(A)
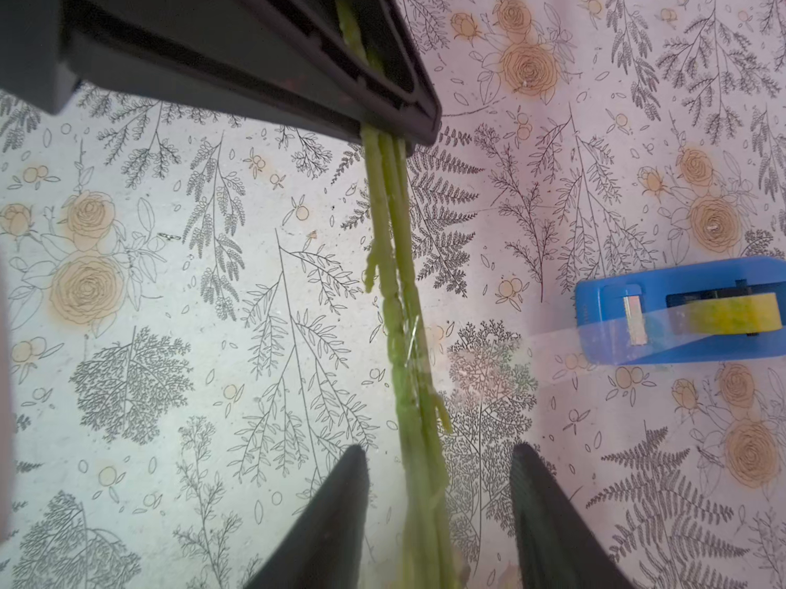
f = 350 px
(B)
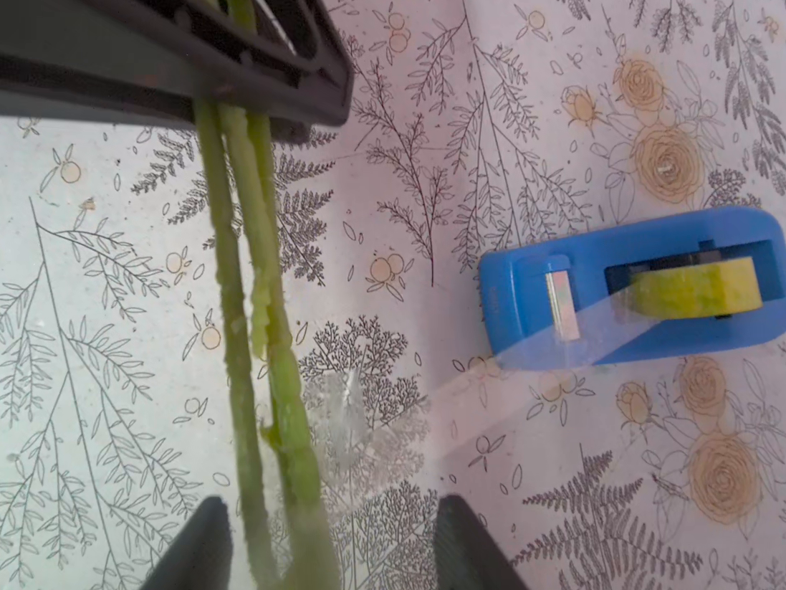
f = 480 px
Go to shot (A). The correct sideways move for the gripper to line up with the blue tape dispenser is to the right.
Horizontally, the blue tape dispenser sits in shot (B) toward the right.
